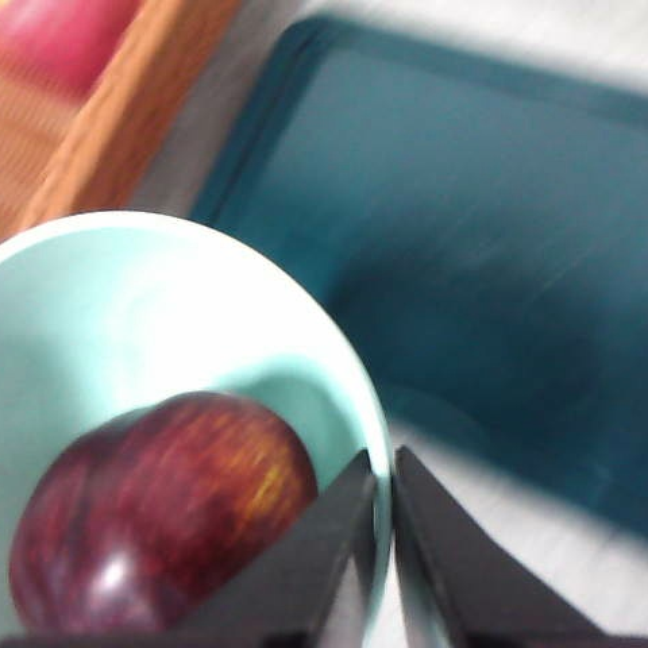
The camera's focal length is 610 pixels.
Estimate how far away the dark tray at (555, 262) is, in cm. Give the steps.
True size ≈ 15.9 cm
Edges: (474, 453), (567, 78)
Apparent size = √((567 - 474)² + (453 - 78)²) = 386 px
Distance = focal length × true size / apparent size = 610 × 15.9 / 386 = 25.1 cm
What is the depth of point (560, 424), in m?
0.226
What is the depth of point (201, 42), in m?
0.299
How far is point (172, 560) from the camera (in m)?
0.116
